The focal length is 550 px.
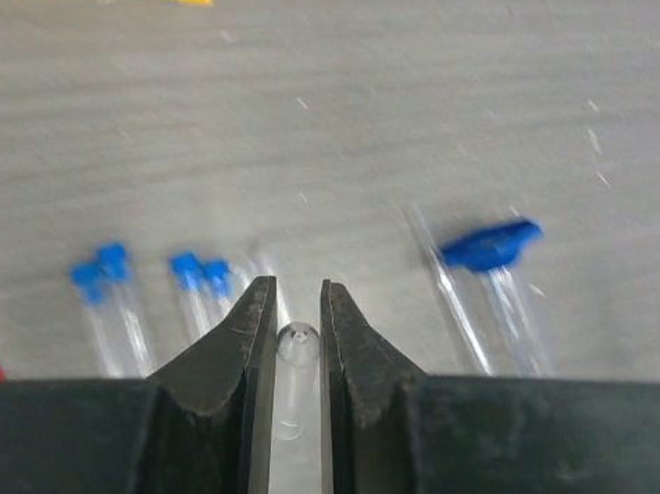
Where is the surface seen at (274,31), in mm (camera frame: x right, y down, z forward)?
(-31, -120, 297)

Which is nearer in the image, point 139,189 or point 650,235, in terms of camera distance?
point 139,189

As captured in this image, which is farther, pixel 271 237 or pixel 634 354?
pixel 634 354

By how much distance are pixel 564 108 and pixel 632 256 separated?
0.109 m

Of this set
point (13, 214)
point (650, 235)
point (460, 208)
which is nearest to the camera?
point (13, 214)

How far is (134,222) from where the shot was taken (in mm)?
261

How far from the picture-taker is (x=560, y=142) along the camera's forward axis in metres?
0.361

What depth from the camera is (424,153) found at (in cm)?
32.4

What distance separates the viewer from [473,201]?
0.332 m

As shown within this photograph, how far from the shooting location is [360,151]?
1.013ft

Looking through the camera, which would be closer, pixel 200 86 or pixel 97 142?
pixel 97 142

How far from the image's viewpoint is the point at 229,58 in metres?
0.287

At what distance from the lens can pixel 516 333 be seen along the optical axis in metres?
0.332

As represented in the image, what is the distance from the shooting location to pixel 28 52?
251 mm

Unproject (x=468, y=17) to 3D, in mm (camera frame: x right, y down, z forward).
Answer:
(88, -147, 346)

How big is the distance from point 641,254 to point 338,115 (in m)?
0.231

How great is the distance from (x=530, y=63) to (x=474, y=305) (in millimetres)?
166

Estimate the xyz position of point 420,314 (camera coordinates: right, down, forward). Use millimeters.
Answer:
(50, 38, 311)

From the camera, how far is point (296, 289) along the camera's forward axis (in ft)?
0.940

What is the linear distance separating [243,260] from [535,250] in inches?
7.25

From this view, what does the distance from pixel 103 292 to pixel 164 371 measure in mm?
185

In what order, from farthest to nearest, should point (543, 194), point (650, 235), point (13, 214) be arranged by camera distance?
1. point (650, 235)
2. point (543, 194)
3. point (13, 214)
